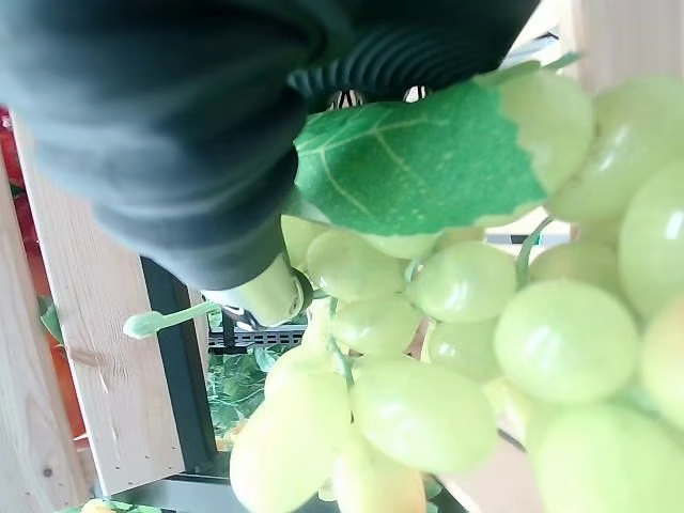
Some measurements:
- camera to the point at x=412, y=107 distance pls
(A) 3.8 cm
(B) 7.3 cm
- (B) 7.3 cm
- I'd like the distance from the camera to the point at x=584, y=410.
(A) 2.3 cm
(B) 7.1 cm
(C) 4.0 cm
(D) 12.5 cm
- (B) 7.1 cm
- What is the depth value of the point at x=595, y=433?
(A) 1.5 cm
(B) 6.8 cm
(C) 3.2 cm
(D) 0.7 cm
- (B) 6.8 cm
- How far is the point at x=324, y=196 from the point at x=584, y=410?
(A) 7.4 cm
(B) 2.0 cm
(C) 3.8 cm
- (A) 7.4 cm
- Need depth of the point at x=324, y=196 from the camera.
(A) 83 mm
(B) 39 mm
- (A) 83 mm
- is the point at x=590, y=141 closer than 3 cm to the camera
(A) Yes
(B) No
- (B) No
